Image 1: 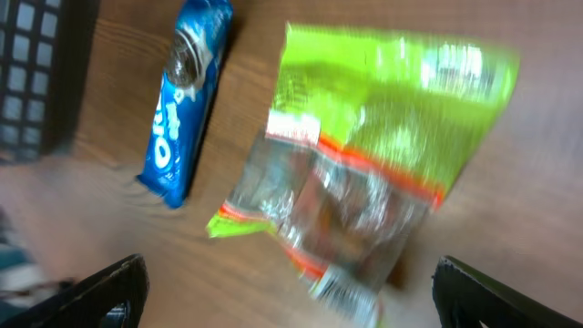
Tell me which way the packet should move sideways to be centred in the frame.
left
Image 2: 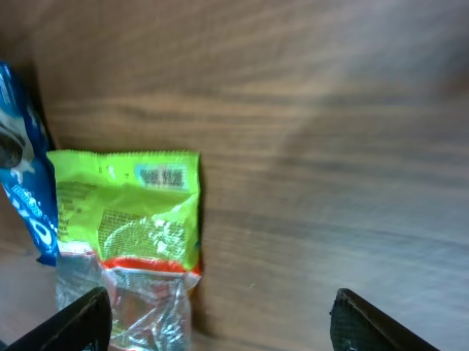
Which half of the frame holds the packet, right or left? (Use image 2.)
left
